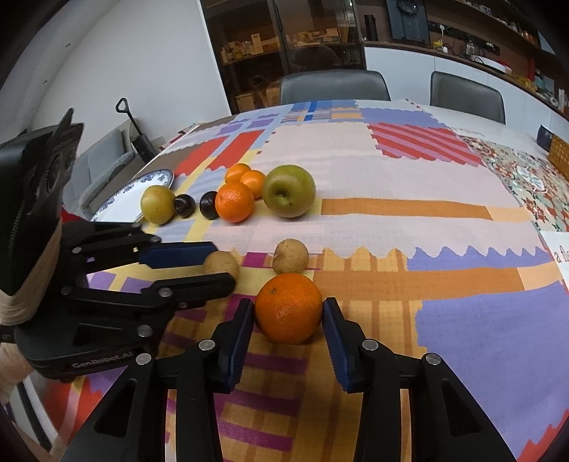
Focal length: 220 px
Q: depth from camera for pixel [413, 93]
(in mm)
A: 810mm.
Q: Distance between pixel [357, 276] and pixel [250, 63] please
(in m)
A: 1.460m.
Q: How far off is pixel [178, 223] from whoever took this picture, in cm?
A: 23.9cm.
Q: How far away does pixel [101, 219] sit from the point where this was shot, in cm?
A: 30.7cm.
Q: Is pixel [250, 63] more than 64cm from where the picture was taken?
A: Yes.
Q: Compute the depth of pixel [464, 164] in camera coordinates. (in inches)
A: 9.0in.
